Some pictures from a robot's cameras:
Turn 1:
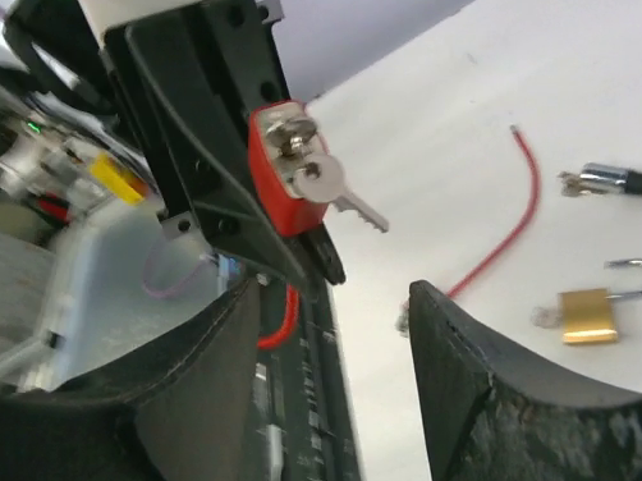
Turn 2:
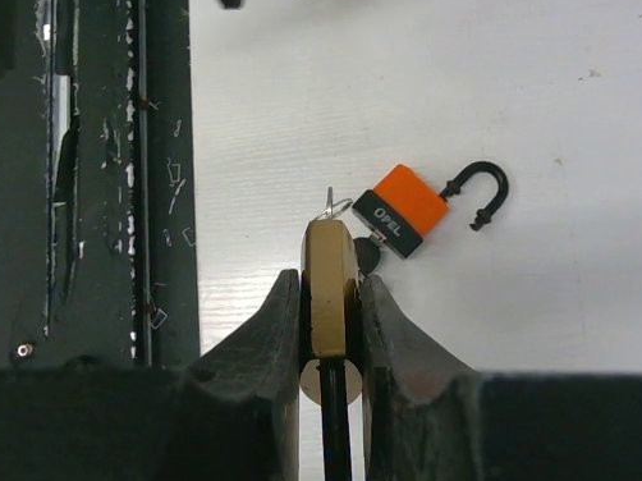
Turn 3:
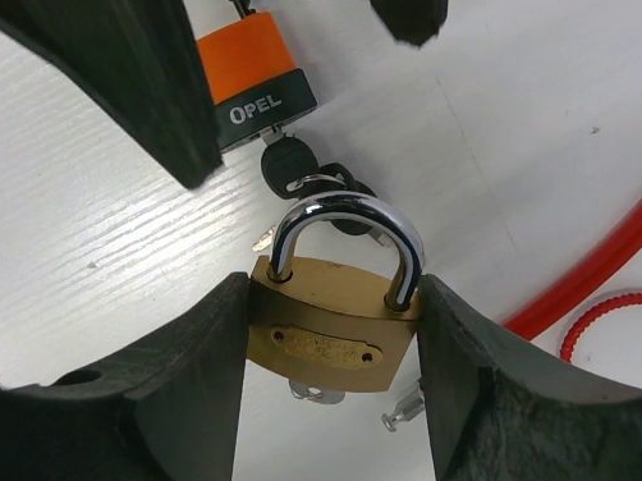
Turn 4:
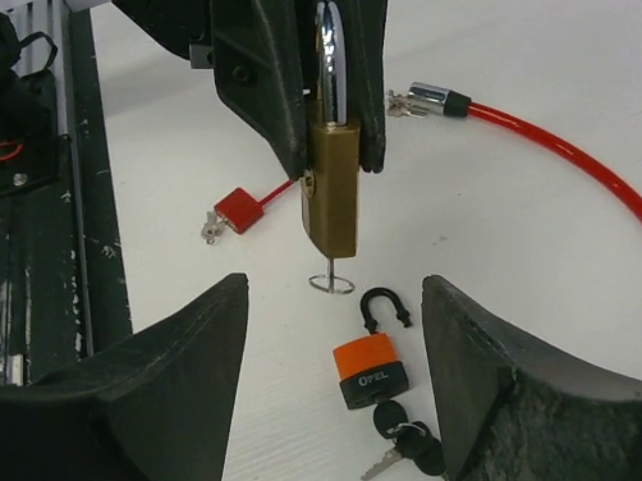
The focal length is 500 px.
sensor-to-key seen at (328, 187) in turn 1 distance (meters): 0.148
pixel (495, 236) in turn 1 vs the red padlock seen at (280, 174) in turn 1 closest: red padlock seen at (280, 174) in turn 1
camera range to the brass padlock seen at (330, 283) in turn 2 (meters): 0.128
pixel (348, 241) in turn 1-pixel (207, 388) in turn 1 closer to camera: pixel (207, 388) in turn 1
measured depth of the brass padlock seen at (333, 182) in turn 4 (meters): 0.138
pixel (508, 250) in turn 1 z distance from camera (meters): 0.513
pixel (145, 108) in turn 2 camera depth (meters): 0.365
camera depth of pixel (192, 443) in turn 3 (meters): 0.089
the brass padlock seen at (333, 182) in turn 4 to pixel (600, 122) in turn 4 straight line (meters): 0.425
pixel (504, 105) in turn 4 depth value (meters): 0.488
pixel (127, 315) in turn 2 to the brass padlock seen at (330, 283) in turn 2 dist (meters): 0.249
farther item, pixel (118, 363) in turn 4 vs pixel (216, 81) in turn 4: pixel (216, 81) in turn 4
